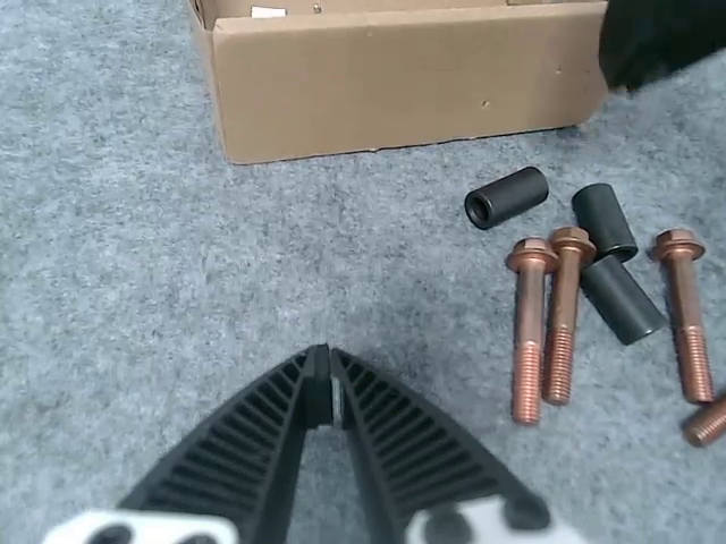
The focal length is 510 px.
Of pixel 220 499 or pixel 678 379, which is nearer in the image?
pixel 220 499

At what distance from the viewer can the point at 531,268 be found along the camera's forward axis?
0.189 meters

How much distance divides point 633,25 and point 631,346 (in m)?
0.110

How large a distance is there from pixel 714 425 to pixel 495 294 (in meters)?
0.086

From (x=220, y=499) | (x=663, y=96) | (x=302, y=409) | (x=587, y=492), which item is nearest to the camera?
(x=220, y=499)

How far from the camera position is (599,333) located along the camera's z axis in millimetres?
192

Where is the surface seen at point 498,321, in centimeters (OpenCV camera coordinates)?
(5.3, 1.9, 18.9)

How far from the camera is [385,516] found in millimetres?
81

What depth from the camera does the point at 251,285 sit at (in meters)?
0.183

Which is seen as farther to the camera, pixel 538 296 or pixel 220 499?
pixel 538 296

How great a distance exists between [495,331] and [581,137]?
0.337ft

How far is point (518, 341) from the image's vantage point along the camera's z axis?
18.0 centimetres

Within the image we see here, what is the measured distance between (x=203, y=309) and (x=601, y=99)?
182 mm

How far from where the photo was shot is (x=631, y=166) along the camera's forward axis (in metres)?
0.225

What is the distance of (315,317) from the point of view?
0.180 meters

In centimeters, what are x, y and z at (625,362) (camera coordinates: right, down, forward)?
(10.0, 3.4, 18.9)

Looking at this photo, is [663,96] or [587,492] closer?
[587,492]

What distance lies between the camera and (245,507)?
0.267 ft

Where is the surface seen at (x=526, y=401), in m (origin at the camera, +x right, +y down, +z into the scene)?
(0.057, 0.044, 0.171)

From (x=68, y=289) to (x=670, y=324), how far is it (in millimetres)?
217

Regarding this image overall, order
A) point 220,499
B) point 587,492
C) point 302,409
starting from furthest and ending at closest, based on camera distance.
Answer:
point 587,492 > point 302,409 > point 220,499

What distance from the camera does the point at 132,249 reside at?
18.3 cm

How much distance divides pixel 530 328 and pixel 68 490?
0.505 ft
